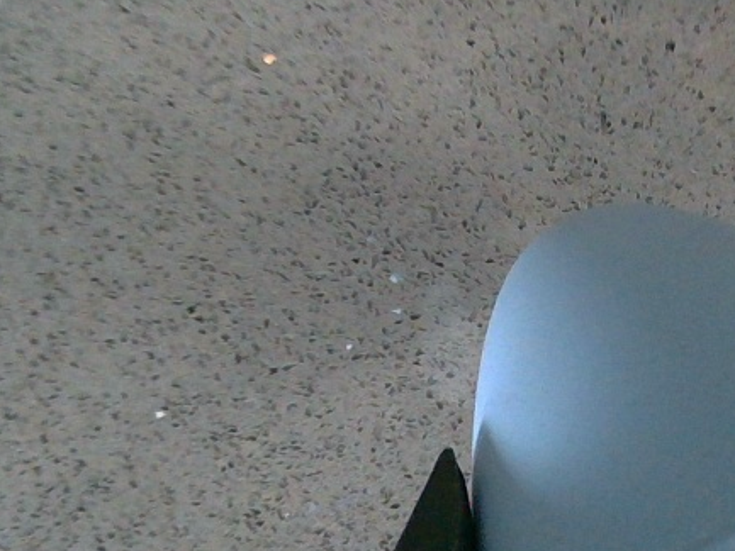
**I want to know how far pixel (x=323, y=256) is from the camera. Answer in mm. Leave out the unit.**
221

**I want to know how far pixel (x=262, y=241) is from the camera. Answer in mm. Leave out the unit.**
222

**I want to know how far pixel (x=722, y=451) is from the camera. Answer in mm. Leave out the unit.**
59

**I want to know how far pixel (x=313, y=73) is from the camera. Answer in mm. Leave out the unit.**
222

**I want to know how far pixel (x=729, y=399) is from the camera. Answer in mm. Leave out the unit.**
65

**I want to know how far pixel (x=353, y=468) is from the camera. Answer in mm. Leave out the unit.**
220

